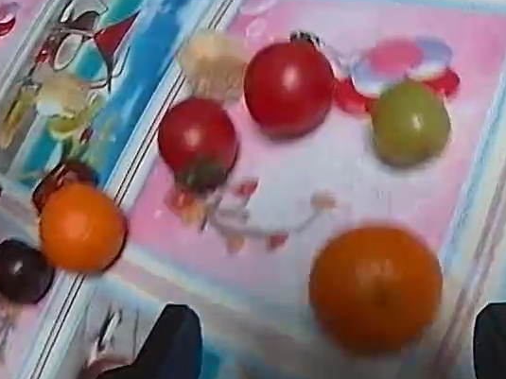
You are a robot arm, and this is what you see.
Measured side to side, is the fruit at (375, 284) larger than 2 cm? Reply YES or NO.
YES
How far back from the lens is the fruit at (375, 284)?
approx. 5.4 in
